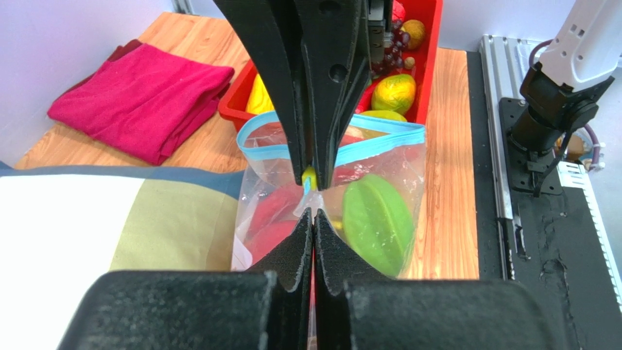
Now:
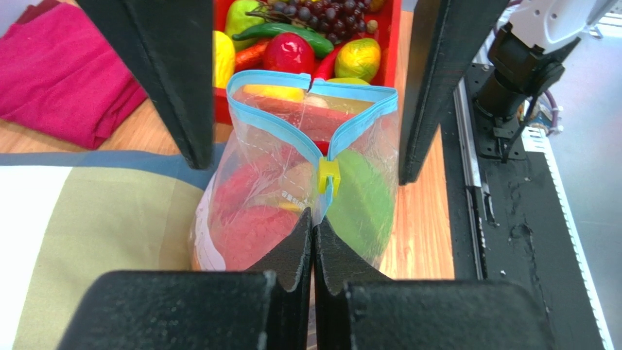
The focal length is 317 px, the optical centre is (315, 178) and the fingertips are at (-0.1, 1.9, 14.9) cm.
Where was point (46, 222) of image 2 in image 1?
[124, 222]
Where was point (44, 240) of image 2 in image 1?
[121, 236]
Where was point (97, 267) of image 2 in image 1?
[158, 262]
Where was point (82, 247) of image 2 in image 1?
[148, 245]
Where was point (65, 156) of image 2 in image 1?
[138, 170]
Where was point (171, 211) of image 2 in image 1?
[219, 221]
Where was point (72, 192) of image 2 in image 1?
[143, 199]
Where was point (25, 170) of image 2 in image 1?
[106, 179]
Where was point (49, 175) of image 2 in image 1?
[125, 184]
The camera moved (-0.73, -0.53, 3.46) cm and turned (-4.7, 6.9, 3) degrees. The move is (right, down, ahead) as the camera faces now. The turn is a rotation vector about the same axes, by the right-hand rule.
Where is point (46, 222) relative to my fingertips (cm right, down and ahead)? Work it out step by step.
In image 1: (124, 222)
Lens distortion: small
Without the rotation = (124, 222) rotated by (4.7, -6.9, -3) degrees = (72, 210)
Parallax in x = 72 − 46 = 26 px
Pixels from centre = 72 − 315 = -243 px
Depth = (focal length × move right − pixels from centre × move ahead) ÷ parallax = (317 × (-0.73) − (-243) × 3.46) ÷ 26 = (-231.41 − (-840.78)) ÷ 26 = 609.37 ÷ 26 = 23.4 cm
Right of the camera ≈ -20.1 cm
Down from the camera ≈ 3.4 cm
Offset = (right, down, depth) − fingertips = (-20.1, 3.4, 23.4) − (-0.1, 1.9, 14.9) = (-20.0, 1.5, 8.5) cm
Is that point where the fingertips would close? no
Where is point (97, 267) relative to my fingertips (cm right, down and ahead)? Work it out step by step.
In image 1: (158, 262)
Lens distortion: small, but the shift is too small to rely on once the turn is undone
Depth by eye ≈ 23.2 cm
Right of the camera ≈ -16.2 cm
Down from the camera ≈ 6.7 cm
Offset = (right, down, depth) − fingertips = (-16.2, 6.7, 23.2) − (-0.1, 1.9, 14.9) = (-16.1, 4.8, 8.3) cm
Is that point where the fingertips would close? no
